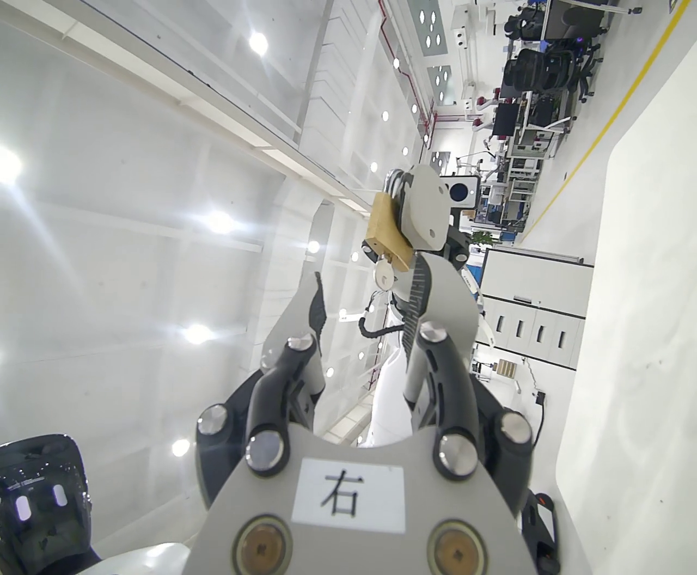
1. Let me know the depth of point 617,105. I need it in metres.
2.14 meters from the camera.
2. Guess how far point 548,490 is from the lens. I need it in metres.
Somewhere near 1.77 meters.
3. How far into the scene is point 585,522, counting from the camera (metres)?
The depth is 0.27 meters.
